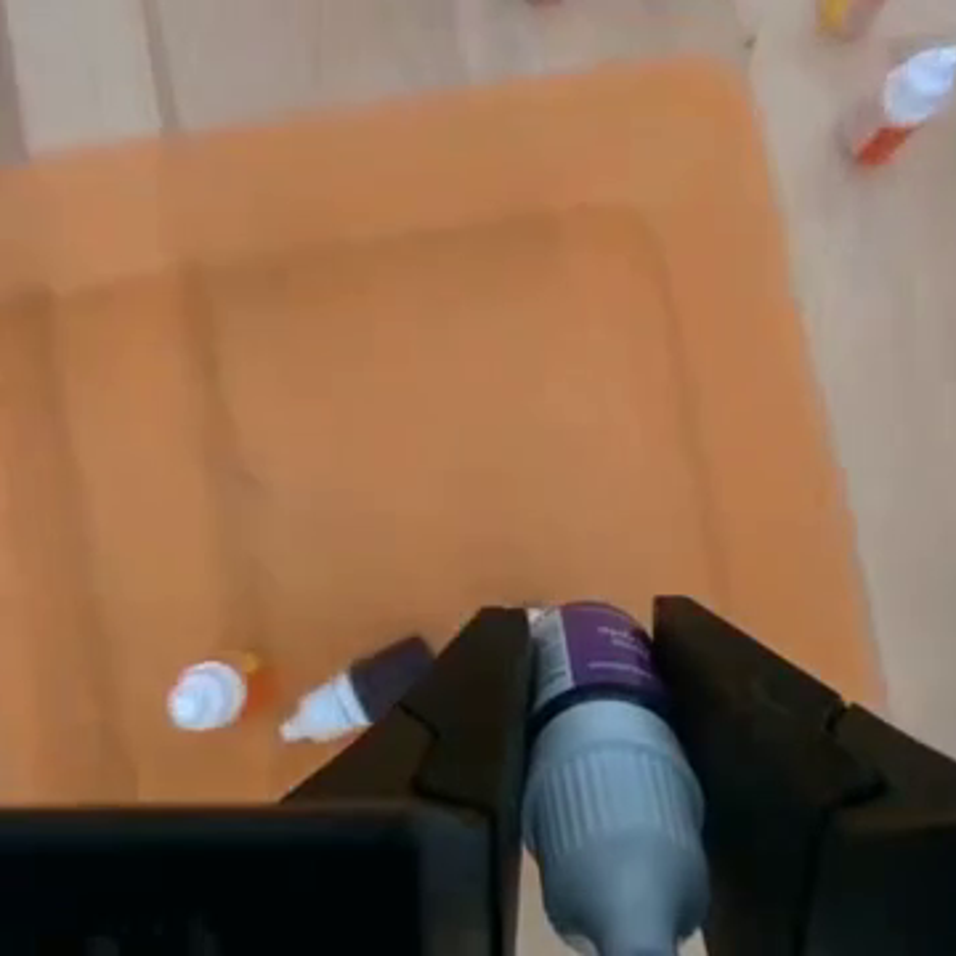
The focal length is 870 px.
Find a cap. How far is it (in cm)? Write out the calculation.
Location: (211, 691)
Edges: (168, 695), (245, 695)
Span in pixels = 245 - 168 = 77 px
True span ≈ 1.9 cm
Distance = focal length · true span / span in pixels = 870 · 1.9 / 77 = 21.5 cm
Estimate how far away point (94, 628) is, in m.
0.257
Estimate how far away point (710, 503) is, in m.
0.274
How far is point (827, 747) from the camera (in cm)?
6.6
